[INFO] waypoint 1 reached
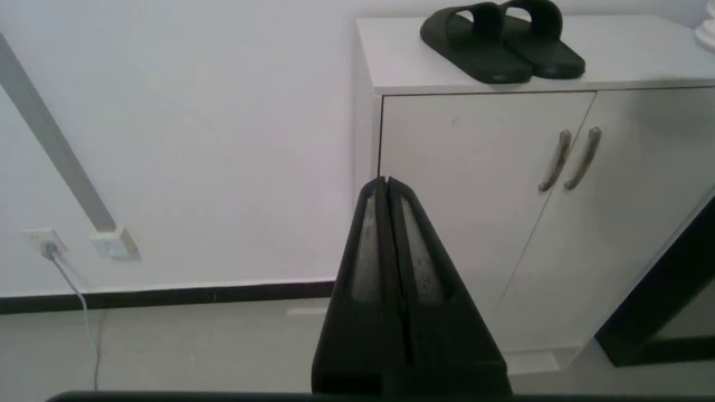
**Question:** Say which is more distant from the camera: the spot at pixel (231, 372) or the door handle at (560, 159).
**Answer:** the spot at pixel (231, 372)

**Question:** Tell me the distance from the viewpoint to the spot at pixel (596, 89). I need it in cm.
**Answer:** 37.7 centimeters

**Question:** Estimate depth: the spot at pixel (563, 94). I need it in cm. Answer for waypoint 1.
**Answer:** 37.3 centimeters

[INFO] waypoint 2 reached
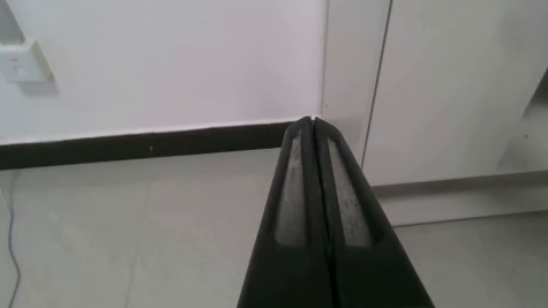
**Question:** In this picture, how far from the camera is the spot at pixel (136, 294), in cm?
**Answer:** 60.0 centimeters

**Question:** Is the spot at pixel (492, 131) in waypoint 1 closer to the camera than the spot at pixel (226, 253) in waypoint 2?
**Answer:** yes

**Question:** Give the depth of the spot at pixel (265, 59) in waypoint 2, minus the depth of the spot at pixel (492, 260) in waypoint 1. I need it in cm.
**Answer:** 14.0 centimeters

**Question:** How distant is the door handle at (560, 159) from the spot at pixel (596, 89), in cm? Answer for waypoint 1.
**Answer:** 8.0 centimeters

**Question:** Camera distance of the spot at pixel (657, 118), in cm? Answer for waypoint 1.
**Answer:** 40.7 centimeters

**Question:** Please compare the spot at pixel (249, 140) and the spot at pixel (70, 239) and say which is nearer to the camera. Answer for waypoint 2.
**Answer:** the spot at pixel (70, 239)

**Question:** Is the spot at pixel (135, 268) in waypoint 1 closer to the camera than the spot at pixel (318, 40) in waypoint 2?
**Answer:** no

